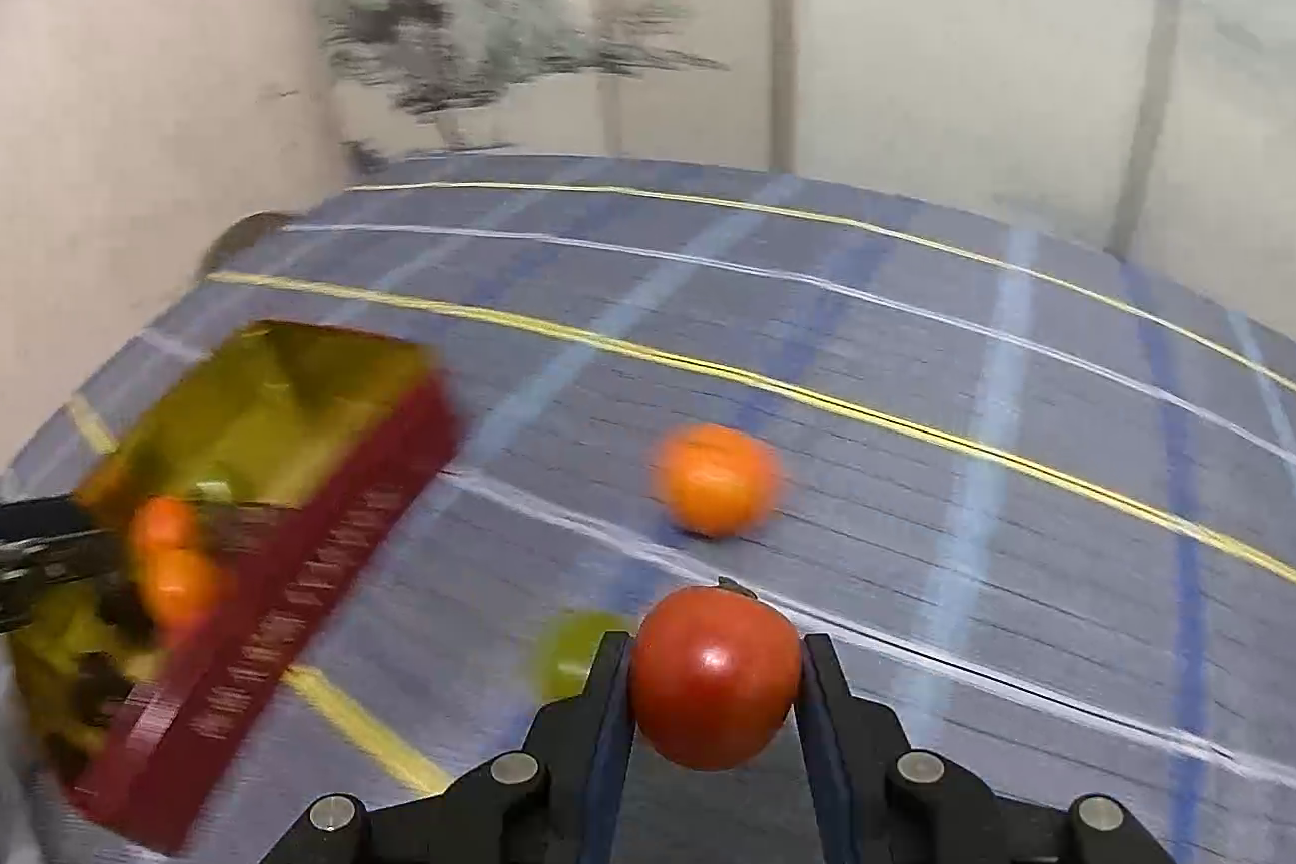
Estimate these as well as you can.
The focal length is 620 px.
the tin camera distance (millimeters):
190
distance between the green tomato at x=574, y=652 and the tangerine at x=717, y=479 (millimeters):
78
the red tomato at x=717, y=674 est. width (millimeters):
30
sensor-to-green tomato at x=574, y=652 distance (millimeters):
161
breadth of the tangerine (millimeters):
47
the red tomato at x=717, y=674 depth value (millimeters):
98
